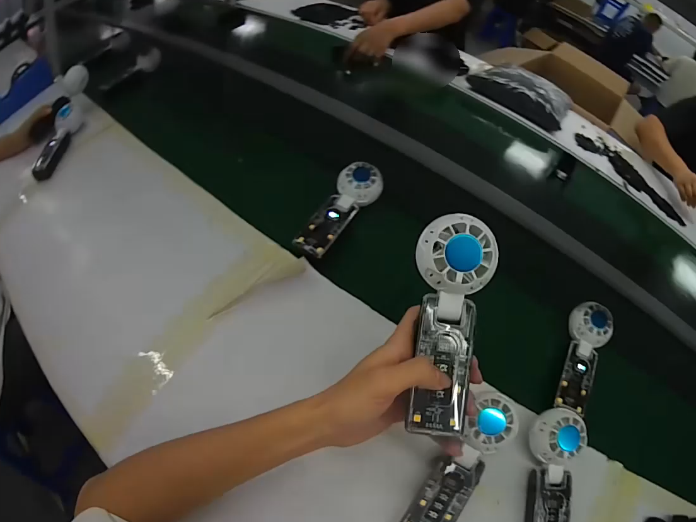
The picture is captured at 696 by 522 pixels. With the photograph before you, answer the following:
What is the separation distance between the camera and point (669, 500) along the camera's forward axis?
29.7 cm

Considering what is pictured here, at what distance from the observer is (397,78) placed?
97.1 cm

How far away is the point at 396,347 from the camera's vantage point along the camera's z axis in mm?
284

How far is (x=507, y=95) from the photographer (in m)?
0.853

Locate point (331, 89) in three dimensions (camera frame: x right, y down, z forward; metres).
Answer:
(-0.064, -0.442, 0.944)

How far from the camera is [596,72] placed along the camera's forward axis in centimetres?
135.3

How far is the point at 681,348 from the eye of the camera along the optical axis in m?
0.460

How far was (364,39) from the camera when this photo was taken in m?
0.913

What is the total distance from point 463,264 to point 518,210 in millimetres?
403

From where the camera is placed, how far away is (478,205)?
24.05 inches

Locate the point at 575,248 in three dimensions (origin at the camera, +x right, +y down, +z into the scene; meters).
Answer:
(0.381, -0.028, 0.578)

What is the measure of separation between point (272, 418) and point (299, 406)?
2.5 cm

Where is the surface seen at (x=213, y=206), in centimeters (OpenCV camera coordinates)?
(-18.7, -7.5, 50.5)

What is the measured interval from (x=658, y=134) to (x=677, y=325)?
2.343 ft

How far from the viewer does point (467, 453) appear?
1.068 ft
